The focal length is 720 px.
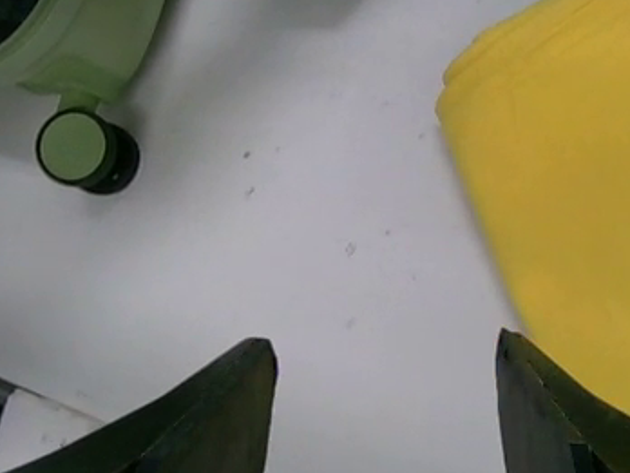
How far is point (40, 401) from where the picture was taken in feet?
1.832

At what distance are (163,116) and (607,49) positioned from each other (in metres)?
0.328

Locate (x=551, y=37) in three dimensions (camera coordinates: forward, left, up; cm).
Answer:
(36.1, -12.2, 10.4)

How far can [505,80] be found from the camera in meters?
0.373

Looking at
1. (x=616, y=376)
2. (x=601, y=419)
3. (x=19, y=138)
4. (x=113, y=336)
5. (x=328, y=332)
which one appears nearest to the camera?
(x=601, y=419)

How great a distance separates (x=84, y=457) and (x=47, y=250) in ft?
1.730

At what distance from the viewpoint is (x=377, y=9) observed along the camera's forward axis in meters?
0.474

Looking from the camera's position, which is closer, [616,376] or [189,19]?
[616,376]

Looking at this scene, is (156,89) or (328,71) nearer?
(328,71)

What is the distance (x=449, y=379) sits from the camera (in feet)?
1.325

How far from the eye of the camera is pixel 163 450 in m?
0.089

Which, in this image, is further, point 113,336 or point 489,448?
point 113,336

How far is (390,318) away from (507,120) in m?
0.137

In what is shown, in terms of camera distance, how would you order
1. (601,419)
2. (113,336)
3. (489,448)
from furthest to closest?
(113,336), (489,448), (601,419)

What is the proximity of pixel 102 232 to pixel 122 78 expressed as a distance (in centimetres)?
11.5

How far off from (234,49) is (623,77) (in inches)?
11.21

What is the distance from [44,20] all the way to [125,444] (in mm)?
423

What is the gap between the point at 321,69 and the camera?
48.7 centimetres

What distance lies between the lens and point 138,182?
552 millimetres

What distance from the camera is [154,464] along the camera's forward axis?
0.084 meters

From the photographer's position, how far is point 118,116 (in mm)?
573

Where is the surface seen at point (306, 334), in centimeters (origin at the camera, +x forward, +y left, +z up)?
(45.7, 0.4, -6.2)

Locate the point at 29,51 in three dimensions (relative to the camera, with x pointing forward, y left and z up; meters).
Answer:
(0.472, 0.175, 0.114)
